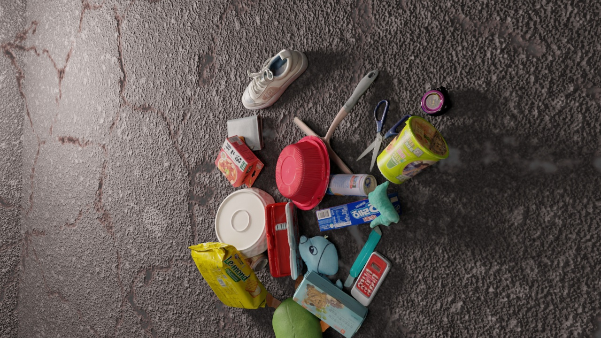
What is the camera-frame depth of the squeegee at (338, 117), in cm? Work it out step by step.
Opposite edges: (374, 69), (346, 173)
Physical span parallel to the image plane ≈ 26.1 cm
Span in pixels = √((374 − 346)² + (173 − 69)²) = 108 px
Focal length ≈ 430 px
Distance from the camera = focal length × physical span / span in pixels = 430 × 26.1 / 108 = 103.9 cm
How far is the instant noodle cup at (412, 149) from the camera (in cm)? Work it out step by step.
Opposite edges: (377, 166), (438, 131)
Physical span parallel to the image plane ≈ 15.1 cm
Span in pixels = √((438 − 377)² + (166 − 131)²) = 70 px
Distance from the camera = focal length × physical span / span in pixels = 430 × 15.1 / 70 = 92.8 cm
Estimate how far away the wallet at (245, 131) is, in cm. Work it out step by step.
Opposite edges: (227, 132), (261, 132)
Physical span parallel to the image plane ≈ 10.2 cm
Span in pixels = 261 − 227 = 34 px
Distance from the camera = focal length × physical span / span in pixels = 430 × 10.2 / 34 = 129.0 cm
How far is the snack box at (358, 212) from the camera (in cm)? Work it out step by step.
Opposite edges: (318, 222), (399, 203)
Physical span parallel to the image plane ≈ 20.0 cm
Span in pixels = √((399 − 318)² + (222 − 203)²) = 83 px
Distance from the camera = focal length × physical span / span in pixels = 430 × 20.0 / 83 = 103.6 cm
